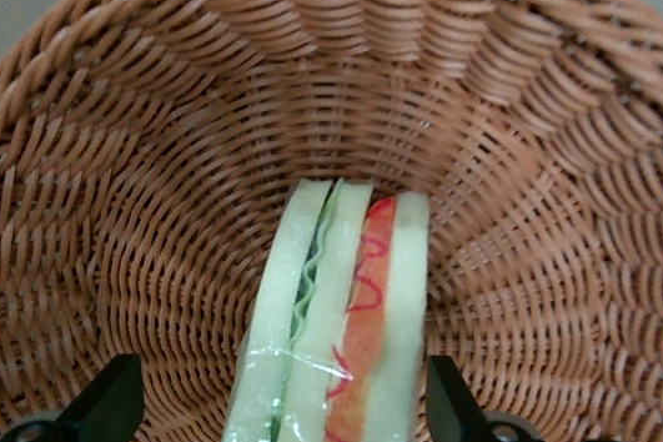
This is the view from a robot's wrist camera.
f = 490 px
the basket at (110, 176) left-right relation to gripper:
left
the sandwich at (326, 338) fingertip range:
3 cm
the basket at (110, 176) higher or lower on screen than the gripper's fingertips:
higher
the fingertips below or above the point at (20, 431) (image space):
above
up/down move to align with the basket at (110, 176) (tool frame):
up: 6 cm
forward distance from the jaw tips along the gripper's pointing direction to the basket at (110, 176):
4 cm
